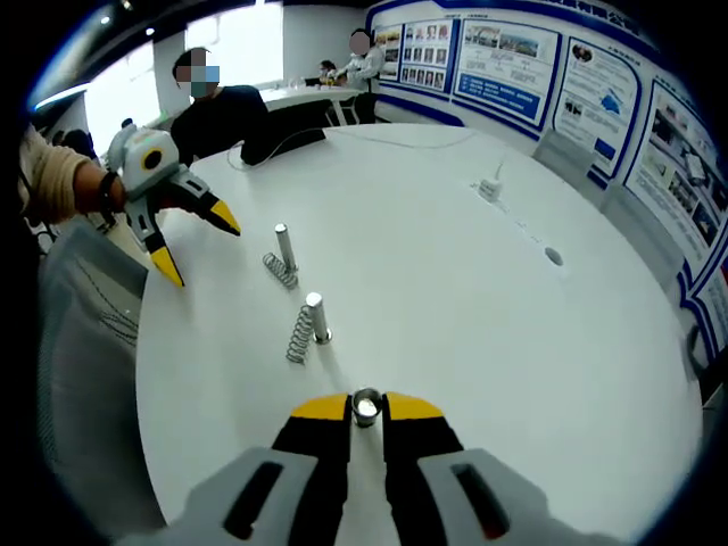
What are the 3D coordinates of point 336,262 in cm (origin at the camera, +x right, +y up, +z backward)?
(-3.6, 2.1, -26.7)

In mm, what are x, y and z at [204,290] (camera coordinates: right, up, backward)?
(-189, -11, -230)

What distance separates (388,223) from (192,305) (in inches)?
10.54

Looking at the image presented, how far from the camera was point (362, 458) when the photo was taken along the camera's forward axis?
143 millimetres

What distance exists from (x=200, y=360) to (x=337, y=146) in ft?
1.77

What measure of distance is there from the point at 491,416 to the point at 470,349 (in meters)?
0.07

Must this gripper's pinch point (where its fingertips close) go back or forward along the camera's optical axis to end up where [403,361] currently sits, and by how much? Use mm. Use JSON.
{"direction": "forward", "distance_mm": 72}

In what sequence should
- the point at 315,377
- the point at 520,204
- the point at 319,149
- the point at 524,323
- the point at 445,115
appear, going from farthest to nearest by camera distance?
the point at 445,115
the point at 319,149
the point at 520,204
the point at 524,323
the point at 315,377

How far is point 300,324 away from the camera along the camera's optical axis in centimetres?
21.4

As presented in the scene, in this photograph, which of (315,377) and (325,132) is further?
(325,132)

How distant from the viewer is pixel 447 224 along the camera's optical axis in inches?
12.88

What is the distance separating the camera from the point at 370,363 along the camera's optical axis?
0.20m

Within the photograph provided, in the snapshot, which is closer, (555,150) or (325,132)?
(325,132)

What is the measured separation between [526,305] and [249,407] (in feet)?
1.01

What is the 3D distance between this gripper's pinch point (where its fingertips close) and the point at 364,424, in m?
0.06

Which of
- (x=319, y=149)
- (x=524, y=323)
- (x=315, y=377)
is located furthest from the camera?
(x=319, y=149)

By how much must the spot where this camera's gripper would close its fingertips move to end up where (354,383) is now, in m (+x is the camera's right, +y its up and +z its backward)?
(-0.015, -0.022, -0.057)

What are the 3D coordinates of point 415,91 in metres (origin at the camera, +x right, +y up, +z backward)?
(0.641, 2.561, -2.442)

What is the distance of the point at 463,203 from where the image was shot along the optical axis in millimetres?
374

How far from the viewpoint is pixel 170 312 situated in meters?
0.21

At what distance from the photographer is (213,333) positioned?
7.79 inches

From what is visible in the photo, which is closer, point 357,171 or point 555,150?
point 357,171

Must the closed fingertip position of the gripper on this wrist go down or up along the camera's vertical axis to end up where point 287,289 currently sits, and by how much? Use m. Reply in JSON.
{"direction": "up", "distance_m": 0.053}

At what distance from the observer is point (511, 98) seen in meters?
1.40

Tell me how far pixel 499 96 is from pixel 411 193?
2280mm

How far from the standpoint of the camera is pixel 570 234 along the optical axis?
0.36m

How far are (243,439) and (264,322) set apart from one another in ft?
0.37
